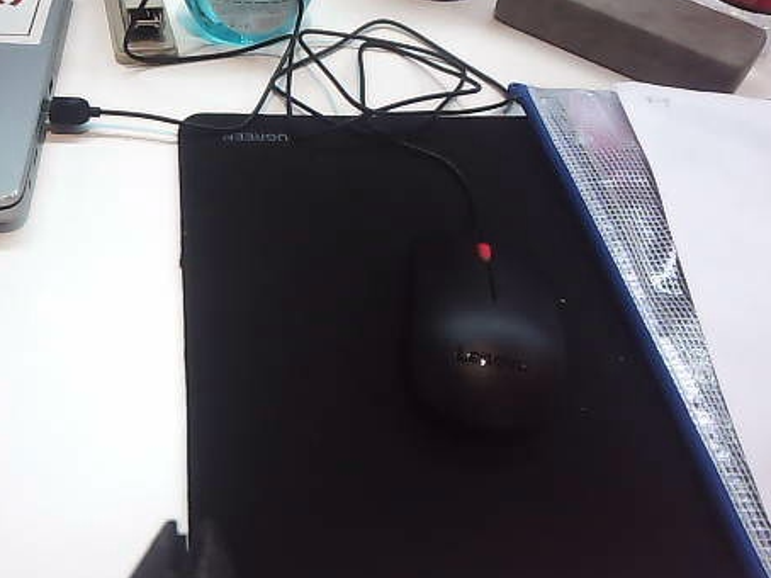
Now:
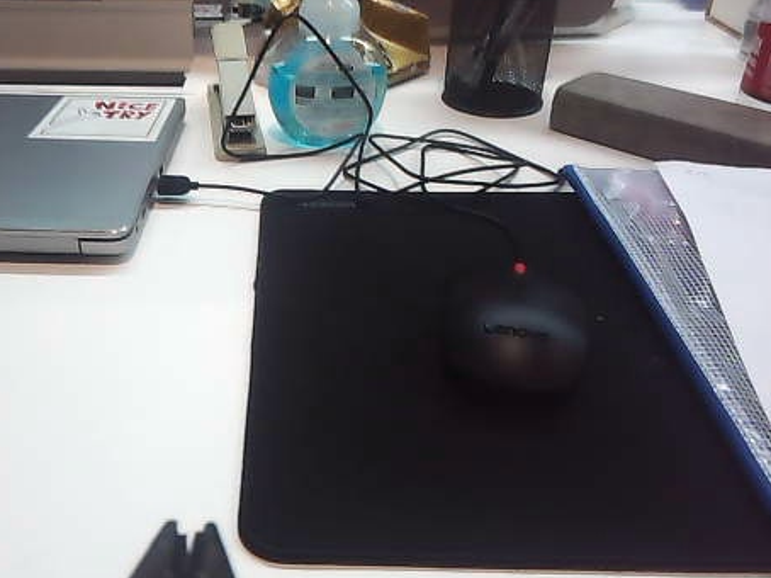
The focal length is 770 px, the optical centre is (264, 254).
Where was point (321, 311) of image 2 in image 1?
[262, 302]
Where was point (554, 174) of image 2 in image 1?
[503, 89]
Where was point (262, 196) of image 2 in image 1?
[177, 125]
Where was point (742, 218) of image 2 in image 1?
[705, 165]
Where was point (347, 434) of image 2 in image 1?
[305, 484]
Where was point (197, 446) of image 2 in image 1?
[133, 511]
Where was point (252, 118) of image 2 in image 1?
[159, 11]
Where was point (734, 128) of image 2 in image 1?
[695, 41]
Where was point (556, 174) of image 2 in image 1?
[506, 90]
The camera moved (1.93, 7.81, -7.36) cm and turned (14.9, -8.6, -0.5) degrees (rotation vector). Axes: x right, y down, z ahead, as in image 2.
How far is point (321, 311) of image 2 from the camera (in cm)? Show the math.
In image 1: (262, 302)
Lens distortion: small
Without the rotation = (262, 302) rotated by (-14.9, 8.6, 0.5) degrees = (381, 514)
Shift in y = 514 - 311 = 203 px
Pixels from centre = 514 - 254 = 260 px
Depth = (focal length * move down - pixels from centre * move ahead) / shift = (770 * 7.81 - 260 * (-7.36)) / 203 = (6013.7 - (-1913.6)) / 203 = 7927.3 / 203 = 39.1 cm
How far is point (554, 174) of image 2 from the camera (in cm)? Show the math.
In image 1: (503, 89)
Lens distortion: small
Without the rotation = (503, 89) rotated by (-14.9, 8.6, 0.5) degrees = (631, 291)
Shift in y = 291 - 174 = 117 px
Pixels from centre = 291 - 254 = 37 px
Depth = (focal length * move down - pixels from centre * move ahead) / shift = (770 * 7.81 - 37 * (-7.36)) / 117 = (6013.7 - (-272.32)) / 117 = 6286.02 / 117 = 53.7 cm
